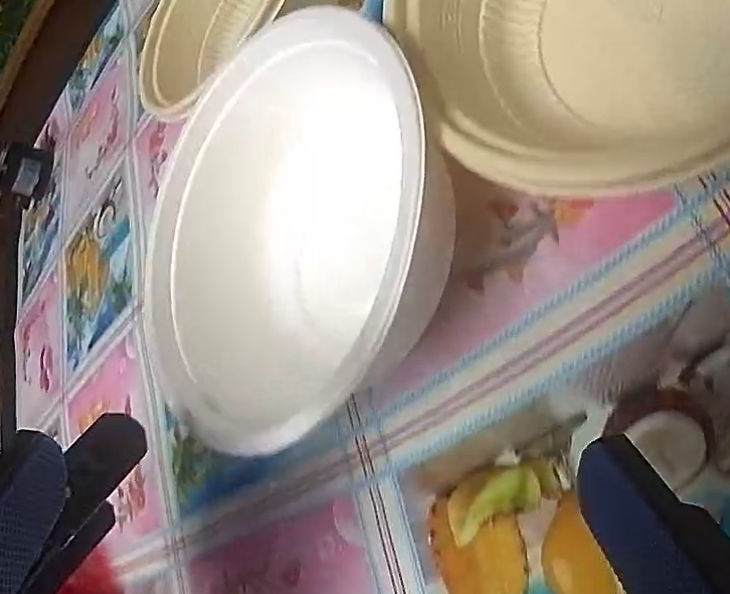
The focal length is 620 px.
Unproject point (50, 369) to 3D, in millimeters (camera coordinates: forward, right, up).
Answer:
(474, -264, -65)

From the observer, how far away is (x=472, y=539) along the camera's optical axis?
0.580ft

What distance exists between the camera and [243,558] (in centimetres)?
25.2

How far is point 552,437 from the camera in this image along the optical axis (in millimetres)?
166

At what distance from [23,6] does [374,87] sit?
133.9cm

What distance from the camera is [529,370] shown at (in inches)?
6.94

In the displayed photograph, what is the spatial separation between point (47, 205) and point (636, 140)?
58.9cm

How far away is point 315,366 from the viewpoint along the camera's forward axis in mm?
232

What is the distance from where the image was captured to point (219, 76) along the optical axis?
0.228 metres

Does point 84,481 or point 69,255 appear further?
point 69,255

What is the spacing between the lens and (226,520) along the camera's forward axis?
0.869ft

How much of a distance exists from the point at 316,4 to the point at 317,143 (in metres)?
0.077

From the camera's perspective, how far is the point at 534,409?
17.2 cm

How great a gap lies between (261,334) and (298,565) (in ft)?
0.306

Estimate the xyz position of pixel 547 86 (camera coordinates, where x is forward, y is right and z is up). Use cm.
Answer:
(18.5, 6.0, 6.7)

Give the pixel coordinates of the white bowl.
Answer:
[303,229]

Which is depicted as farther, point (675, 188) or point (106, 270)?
point (106, 270)

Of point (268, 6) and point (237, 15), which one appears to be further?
point (237, 15)
